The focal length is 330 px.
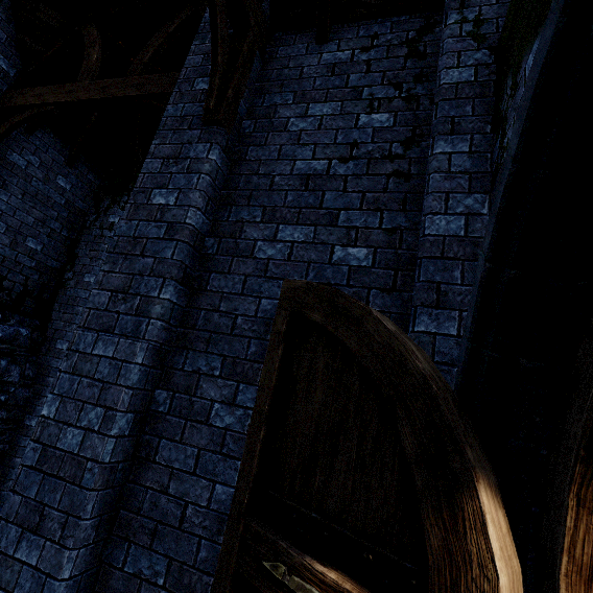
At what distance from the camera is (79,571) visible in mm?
2378

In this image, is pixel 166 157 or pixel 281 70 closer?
pixel 166 157

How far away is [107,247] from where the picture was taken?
7.51m

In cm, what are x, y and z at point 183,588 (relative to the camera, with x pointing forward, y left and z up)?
(233, 80, -205)

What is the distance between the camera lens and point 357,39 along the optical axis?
3.80 m

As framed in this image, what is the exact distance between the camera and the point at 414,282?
2486 mm

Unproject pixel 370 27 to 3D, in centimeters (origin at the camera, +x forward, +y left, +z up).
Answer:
(381, -84, 304)

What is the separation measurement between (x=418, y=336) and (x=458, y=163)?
1434 mm

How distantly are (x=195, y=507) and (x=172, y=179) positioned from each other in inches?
115

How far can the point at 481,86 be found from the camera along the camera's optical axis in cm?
281

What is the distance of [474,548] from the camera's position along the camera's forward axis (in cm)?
103

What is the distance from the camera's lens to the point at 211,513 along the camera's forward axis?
246cm

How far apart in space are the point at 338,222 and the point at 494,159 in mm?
1263

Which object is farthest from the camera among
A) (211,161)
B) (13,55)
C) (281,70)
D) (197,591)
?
(13,55)

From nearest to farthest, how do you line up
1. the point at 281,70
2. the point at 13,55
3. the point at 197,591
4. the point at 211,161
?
the point at 197,591, the point at 211,161, the point at 281,70, the point at 13,55

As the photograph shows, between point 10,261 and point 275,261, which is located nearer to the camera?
point 275,261

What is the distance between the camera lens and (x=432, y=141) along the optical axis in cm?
278

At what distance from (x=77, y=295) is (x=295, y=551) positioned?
746 cm

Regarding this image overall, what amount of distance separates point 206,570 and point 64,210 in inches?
315

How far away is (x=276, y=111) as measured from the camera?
147 inches

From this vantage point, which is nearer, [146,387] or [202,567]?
[202,567]

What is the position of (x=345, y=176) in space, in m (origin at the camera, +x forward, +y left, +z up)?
(3.20, -0.47, 1.14)

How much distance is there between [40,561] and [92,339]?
1599mm
